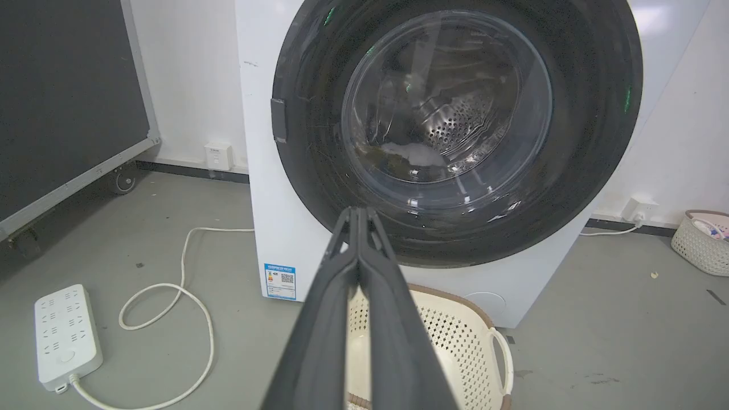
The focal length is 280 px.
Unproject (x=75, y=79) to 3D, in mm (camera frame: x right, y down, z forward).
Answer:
(-777, -326, 710)

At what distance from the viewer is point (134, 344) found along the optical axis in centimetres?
56.9

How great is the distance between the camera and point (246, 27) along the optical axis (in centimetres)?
37.1

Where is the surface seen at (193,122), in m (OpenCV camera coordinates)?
(-0.642, -0.291, 1.047)

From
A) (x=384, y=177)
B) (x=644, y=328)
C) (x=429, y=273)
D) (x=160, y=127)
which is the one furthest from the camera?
(x=160, y=127)

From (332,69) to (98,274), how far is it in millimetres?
824

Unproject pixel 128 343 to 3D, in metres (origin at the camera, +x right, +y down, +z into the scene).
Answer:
(-0.495, 0.307, 0.569)

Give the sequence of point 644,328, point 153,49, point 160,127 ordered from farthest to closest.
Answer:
1. point 160,127
2. point 153,49
3. point 644,328

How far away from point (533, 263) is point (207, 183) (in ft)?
3.81

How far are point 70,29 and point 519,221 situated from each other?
113.7 cm

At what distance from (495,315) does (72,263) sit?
1.11 meters

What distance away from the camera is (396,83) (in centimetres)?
42.5

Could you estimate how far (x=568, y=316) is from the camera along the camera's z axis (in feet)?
2.43

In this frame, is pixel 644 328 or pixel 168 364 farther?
pixel 644 328

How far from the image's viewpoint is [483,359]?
51.1 centimetres

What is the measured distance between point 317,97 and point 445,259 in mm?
345

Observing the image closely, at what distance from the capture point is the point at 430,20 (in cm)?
35.1

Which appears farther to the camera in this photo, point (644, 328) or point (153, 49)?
point (153, 49)

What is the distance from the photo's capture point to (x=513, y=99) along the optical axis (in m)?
0.42

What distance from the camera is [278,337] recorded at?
0.61 meters

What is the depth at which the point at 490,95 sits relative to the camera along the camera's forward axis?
16.54 inches

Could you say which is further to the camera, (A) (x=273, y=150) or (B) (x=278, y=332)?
(B) (x=278, y=332)

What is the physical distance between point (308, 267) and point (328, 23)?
456mm
